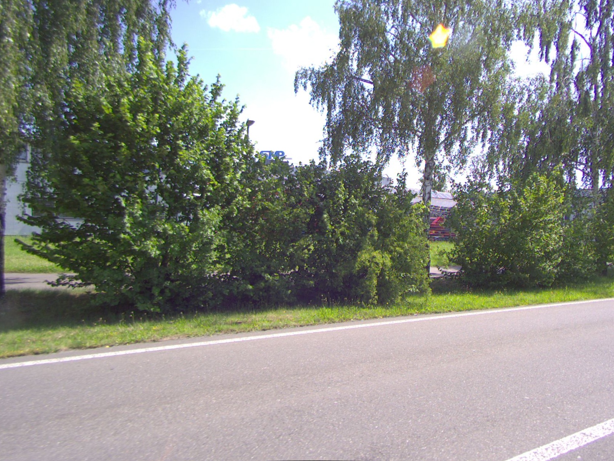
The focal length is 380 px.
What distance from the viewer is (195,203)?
749cm

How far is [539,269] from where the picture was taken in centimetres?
1042

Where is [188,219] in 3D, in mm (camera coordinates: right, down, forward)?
(-2252, -195, 7241)

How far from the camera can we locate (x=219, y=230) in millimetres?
6653

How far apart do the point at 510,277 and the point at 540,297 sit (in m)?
3.78

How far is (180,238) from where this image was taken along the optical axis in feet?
21.6

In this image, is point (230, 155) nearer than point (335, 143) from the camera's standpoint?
Yes

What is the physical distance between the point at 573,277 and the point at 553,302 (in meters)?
4.99

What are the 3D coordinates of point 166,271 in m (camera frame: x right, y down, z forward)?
(-2.62, 0.73, 7.10)

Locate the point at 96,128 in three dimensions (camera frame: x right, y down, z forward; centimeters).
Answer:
(-366, -171, 670)

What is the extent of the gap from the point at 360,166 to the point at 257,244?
3.46m

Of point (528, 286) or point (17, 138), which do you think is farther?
point (528, 286)

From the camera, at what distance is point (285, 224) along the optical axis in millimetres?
8005

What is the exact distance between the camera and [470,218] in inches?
414

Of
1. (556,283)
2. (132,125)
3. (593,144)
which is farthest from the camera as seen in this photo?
(593,144)

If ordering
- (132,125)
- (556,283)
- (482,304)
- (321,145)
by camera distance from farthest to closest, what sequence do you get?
(556,283), (321,145), (482,304), (132,125)

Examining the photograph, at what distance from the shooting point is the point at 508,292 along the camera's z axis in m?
9.03

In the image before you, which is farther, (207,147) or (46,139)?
(207,147)

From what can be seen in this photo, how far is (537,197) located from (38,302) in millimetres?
12011

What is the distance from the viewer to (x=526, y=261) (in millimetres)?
10583

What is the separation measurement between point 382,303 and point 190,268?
152 inches

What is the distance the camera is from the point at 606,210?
1437cm

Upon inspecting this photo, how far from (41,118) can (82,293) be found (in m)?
3.25
